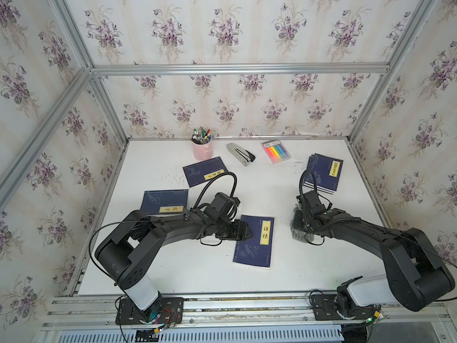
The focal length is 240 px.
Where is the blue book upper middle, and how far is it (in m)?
(327, 169), 1.082 m
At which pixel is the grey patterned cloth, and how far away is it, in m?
(298, 235), 0.901 m
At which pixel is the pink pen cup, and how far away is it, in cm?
(203, 153), 108.1 cm
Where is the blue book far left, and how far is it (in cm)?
(157, 202), 98.4 cm
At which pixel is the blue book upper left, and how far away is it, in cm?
(198, 173), 108.6 cm
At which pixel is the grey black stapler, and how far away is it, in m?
(244, 159), 1.120 m
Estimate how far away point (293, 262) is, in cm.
84.8
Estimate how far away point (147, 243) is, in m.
0.464
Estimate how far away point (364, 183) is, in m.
1.082
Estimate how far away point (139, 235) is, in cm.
51.5
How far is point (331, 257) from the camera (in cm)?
85.9
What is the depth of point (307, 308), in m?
0.764
